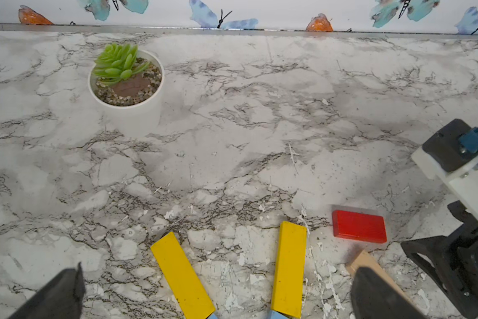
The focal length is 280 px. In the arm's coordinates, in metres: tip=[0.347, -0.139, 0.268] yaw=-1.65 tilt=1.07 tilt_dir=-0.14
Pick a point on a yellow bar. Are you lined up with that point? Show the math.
Yellow bar: at (191, 296)
Where the gripper would land, going straight down: (185, 309)
Gap right in the picture ≈ 0.006 m
Gap up in the picture ≈ 0.011 m
Picture right, in the arm's axes = (cos(yaw), sin(yaw)) = (cos(-1.65), sin(-1.65)) = (-0.079, -0.997)
Picture up, in the arm's axes = (-sin(yaw), cos(yaw)) = (0.997, -0.079)
Move = gap right * picture right + gap up * picture up = 0.006 * (-0.079, -0.997) + 0.011 * (0.997, -0.079) = (0.010, -0.007) m
New position = tip + move = (0.347, -0.139) + (0.010, -0.007) = (0.357, -0.146) m
Length of the move = sqrt(0.010^2 + (-0.007)^2) = 0.012 m
Lined up (within 0.02 m)? 0.012 < 0.02, so yes
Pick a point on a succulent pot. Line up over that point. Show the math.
Succulent pot: at (136, 119)
Where the gripper would land, going straight down: (185, 309)
Gap right in the picture ≈ -0.074 m
Gap up in the picture ≈ 0.190 m
Picture right, in the arm's axes = (cos(yaw), sin(yaw)) = (cos(-1.65), sin(-1.65)) = (-0.079, -0.997)
Picture up, in the arm's axes = (-sin(yaw), cos(yaw)) = (0.997, -0.079)
Move = gap right * picture right + gap up * picture up = -0.074 * (-0.079, -0.997) + 0.190 * (0.997, -0.079) = (0.195, 0.059) m
New position = tip + move = (0.347, -0.139) + (0.195, 0.059) = (0.542, -0.080) m
Length of the move = sqrt(0.195^2 + 0.059^2) = 0.204 m
Already lined up (within 0.02 m)? 0.204 >= 0.02, so no
